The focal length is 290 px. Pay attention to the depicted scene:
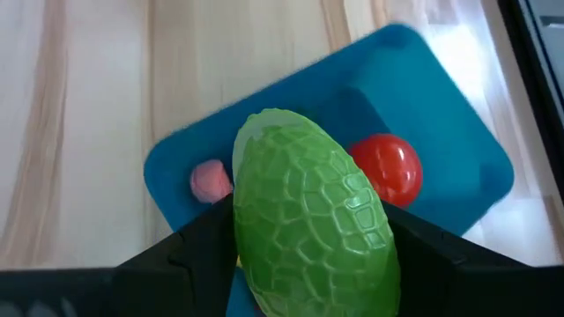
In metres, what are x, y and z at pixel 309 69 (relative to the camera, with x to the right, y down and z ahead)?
(0.016, -0.049, 0.159)

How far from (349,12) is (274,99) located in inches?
5.86

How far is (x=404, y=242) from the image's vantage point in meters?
0.077

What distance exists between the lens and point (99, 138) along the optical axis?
18.8 centimetres

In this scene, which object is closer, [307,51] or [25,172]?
[25,172]

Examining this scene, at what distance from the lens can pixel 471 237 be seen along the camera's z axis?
232 millimetres

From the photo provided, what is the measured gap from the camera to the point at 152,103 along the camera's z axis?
201 millimetres

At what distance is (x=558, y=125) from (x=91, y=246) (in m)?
0.393

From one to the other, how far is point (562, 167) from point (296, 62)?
0.264 metres

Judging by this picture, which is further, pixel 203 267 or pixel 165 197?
pixel 165 197

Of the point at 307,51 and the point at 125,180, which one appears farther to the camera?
the point at 307,51

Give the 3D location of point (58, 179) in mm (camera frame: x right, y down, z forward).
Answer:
(-139, 14, 177)

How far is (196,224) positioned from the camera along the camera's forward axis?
77mm

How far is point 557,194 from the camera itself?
0.857 ft

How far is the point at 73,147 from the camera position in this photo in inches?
7.23

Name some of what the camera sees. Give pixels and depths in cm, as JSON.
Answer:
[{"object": "bright blue tupperware", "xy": [441, 140], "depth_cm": 20.2}]

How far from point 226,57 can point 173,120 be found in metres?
0.065

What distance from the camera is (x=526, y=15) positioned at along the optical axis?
284 mm
